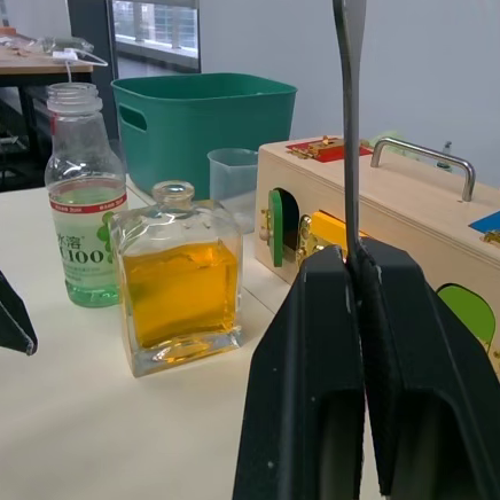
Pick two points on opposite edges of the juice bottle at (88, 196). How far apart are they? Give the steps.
True span ≈ 19.2 cm
Opposite edges: (66, 87), (110, 306)
Apparent span = sqrt((110 - 66)^2 + (306 - 87)^2) = 223 px
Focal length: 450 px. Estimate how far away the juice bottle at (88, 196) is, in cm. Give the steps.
Distance from the camera = focal length * true span / apparent span = 450 * 19.2 / 223 = 38.7 cm
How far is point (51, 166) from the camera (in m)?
0.367
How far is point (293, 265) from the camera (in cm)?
45.4
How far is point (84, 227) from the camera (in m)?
0.376
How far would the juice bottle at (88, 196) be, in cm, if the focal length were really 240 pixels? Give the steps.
Distance from the camera = focal length * true span / apparent span = 240 * 19.2 / 223 = 20.7 cm
